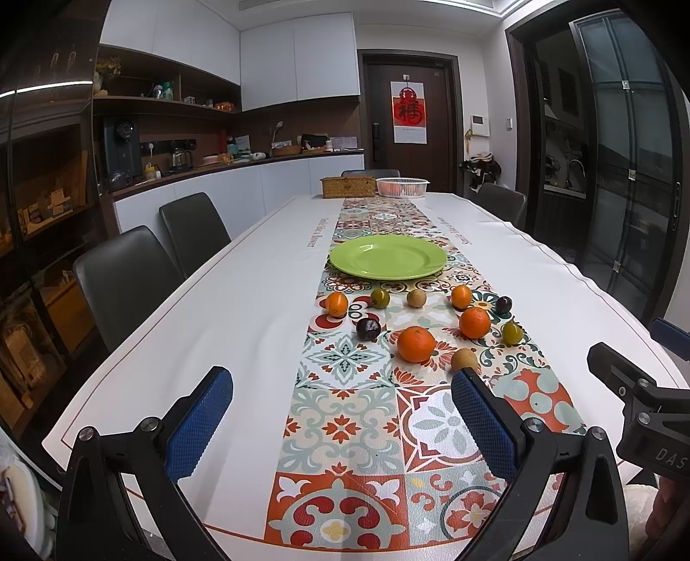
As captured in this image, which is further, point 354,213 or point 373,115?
point 373,115

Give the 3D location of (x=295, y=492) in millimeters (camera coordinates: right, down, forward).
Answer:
(-35, 149, 155)

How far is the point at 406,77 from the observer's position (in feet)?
6.35

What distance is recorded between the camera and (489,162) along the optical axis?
6.293 feet

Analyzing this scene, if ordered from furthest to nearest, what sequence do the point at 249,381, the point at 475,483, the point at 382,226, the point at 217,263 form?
the point at 382,226 → the point at 217,263 → the point at 249,381 → the point at 475,483

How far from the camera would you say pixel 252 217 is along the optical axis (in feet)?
6.32

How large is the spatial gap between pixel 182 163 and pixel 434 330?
1.89m

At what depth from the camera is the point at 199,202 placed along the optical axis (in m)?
1.14

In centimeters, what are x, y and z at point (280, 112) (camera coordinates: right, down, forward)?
(-58.3, -170.2, 202.5)

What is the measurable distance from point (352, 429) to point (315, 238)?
53.8 cm

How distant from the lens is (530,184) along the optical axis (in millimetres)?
1634

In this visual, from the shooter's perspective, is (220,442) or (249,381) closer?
(220,442)

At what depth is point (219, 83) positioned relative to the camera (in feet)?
4.76

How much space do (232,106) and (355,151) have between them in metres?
1.20

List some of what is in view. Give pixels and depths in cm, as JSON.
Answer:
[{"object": "white plastic basket", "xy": [402, 187], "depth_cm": 117.0}, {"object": "woven box", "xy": [348, 187], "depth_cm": 120.6}, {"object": "green plate", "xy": [388, 258], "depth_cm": 51.3}]

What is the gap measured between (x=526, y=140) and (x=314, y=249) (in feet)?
6.77

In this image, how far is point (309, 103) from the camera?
1861mm

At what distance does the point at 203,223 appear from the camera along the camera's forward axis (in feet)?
3.73
